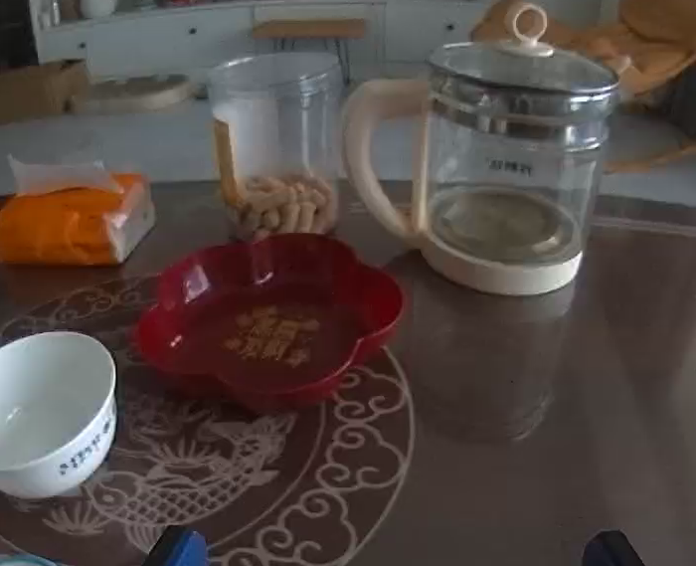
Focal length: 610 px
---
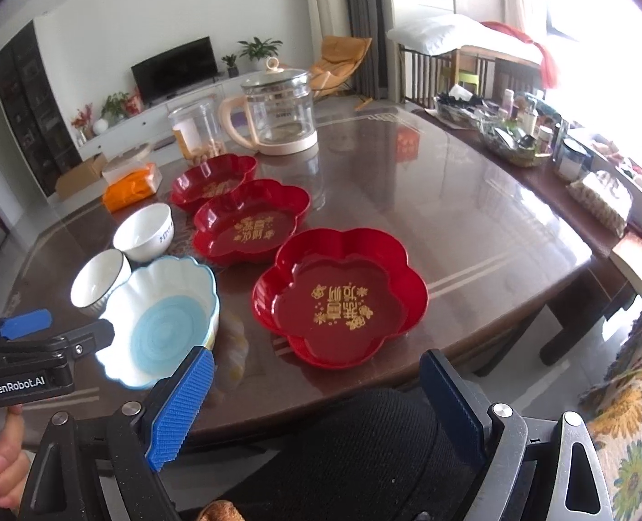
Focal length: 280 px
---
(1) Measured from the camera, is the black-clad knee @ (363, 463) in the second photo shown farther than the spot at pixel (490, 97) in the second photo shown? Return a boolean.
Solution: False
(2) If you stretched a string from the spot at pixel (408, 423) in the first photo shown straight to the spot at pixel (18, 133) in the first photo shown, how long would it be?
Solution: Roughly 278.3 cm.
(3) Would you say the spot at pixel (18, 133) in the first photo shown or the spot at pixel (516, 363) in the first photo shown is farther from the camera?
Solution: The spot at pixel (18, 133) in the first photo shown.
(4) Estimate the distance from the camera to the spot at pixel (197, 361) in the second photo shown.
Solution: Roughly 9.5 cm.
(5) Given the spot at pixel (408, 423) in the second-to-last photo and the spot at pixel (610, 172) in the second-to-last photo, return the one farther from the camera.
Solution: The spot at pixel (610, 172) in the second-to-last photo.
